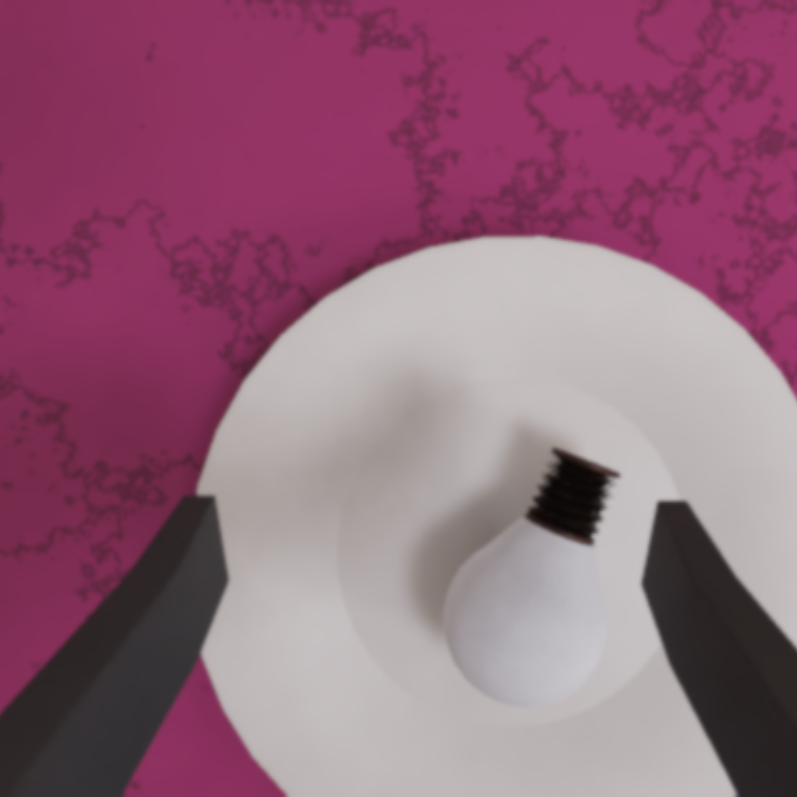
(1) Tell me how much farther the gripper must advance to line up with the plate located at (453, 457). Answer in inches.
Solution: 4.3in.
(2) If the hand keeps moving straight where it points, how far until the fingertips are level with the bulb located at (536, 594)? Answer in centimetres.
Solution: 4.8cm.
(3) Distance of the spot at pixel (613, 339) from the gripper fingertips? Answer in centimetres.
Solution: 14.0cm.
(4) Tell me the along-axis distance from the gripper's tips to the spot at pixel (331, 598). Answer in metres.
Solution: 0.084m.
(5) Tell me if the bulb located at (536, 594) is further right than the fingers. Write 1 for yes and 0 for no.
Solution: 1
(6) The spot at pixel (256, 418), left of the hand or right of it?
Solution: Left.
